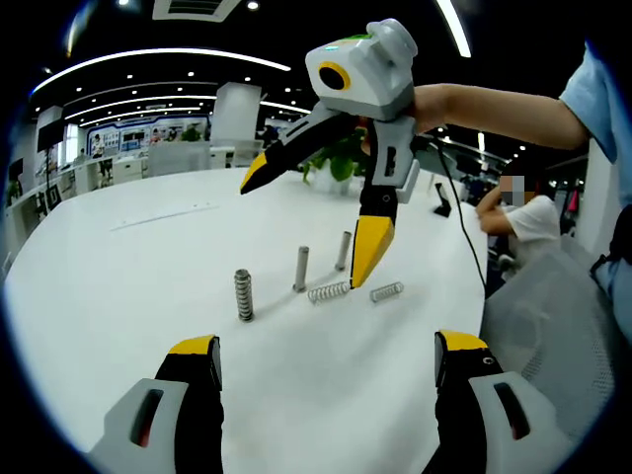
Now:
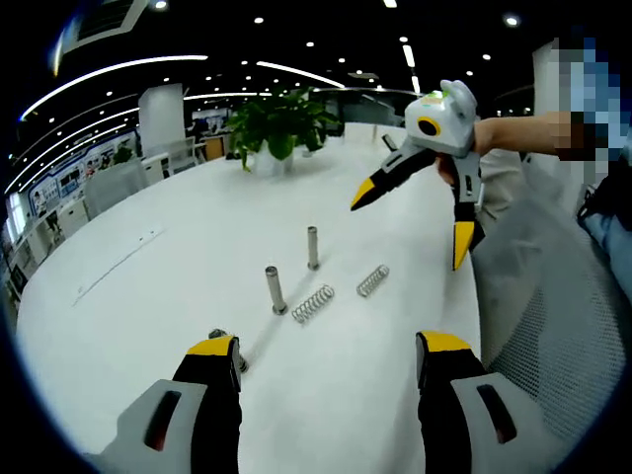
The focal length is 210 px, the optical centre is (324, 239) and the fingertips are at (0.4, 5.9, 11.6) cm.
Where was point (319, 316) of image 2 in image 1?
[331, 304]
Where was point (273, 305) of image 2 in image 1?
[294, 283]
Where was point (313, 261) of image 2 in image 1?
[340, 263]
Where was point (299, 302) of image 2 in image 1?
[317, 286]
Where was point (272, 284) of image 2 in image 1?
[301, 260]
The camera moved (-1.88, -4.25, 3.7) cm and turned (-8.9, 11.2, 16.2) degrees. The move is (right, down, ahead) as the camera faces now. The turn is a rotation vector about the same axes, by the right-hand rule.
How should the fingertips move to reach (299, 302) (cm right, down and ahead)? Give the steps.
Same point in image 1: (317, 286)
Lens distortion: small
Without the rotation = (317, 286) rotated by (8.9, -11.2, -16.2) degrees = (285, 259)
Disparity in y = 259 - 302 = -43 px
Pixels from centre = 259 - 239 = 20 px
Depth = (focal length · move down - pixels from centre · move ahead) / disparity = (210 · (-4.25) - 20 · 3.7) / (-43) = (-892.5 - 74) / (-43) = -966.5 / (-43) = 22.5 cm
Right of the camera ≈ -2.7 cm
Down from the camera ≈ 7.1 cm
Offset = (right, down, depth) - fingertips = (-2.7, 7.1, 22.5) - (0.4, 5.9, 11.6) = (-3.1, 1.2, 10.9) cm
Between the fingers? no
